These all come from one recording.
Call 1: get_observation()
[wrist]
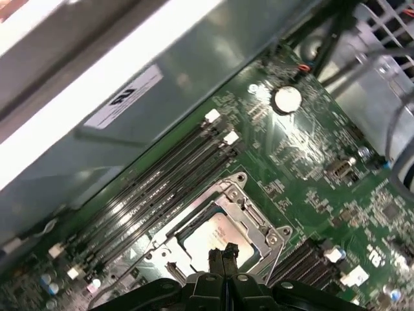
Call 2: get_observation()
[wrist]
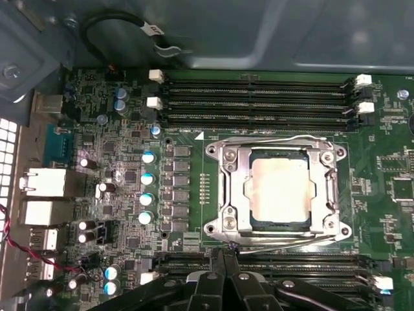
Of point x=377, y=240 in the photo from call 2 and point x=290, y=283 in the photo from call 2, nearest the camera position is point x=290, y=283 in the photo from call 2.
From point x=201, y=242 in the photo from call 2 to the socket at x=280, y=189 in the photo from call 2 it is 2.6 in.
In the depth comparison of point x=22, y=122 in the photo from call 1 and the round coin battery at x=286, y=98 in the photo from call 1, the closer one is point x=22, y=122 in the photo from call 1.
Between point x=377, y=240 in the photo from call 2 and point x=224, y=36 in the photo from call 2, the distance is 6.9 in.
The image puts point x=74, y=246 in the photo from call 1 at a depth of 7.5 in.
